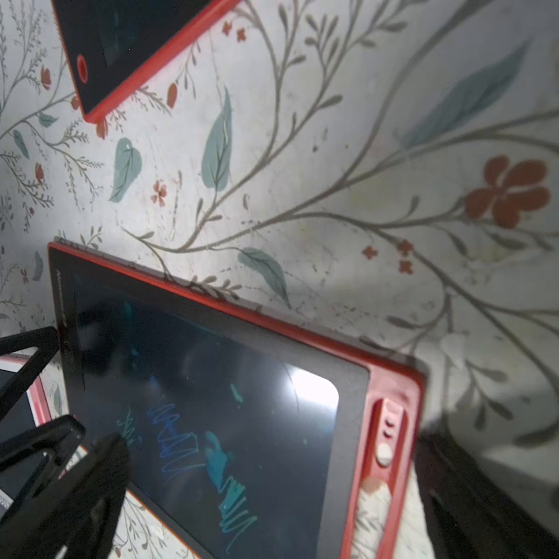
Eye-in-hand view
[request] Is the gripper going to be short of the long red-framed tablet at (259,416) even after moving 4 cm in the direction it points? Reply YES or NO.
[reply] NO
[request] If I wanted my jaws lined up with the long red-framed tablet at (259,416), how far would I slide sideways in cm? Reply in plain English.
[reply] Roughly 0.9 cm to the left for the long red-framed tablet at (259,416).
